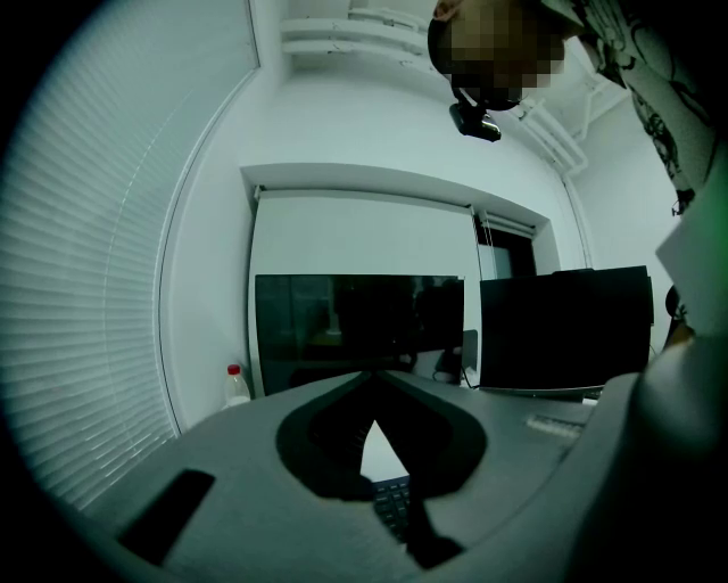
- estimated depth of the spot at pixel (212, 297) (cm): 51.6
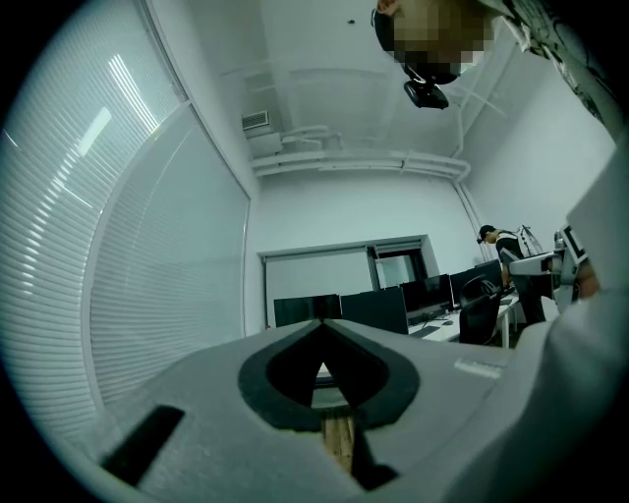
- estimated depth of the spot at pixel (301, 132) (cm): 161.5
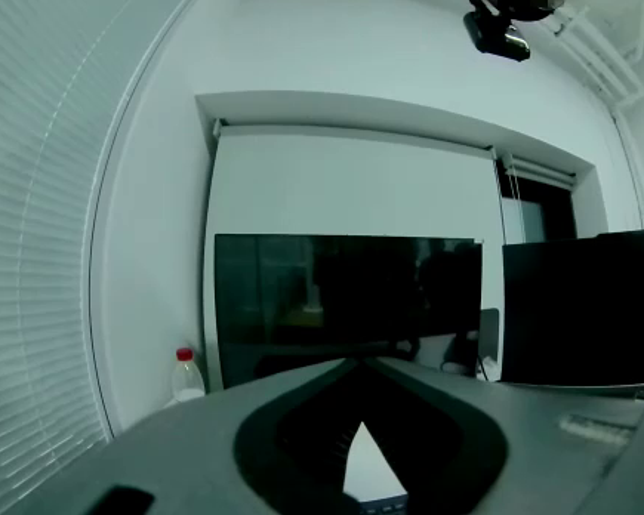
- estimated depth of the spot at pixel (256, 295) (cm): 45.3
